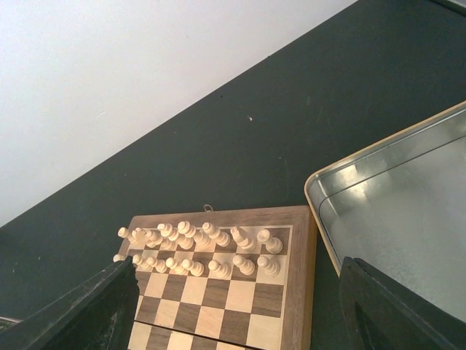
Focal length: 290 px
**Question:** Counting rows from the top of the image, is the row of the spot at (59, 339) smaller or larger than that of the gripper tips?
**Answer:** Larger.

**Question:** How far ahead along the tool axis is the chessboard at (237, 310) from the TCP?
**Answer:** Roughly 4.9 inches.

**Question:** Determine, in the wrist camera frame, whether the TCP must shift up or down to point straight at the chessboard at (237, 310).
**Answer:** Down.

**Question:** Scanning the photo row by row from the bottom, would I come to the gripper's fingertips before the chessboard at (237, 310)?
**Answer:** No.

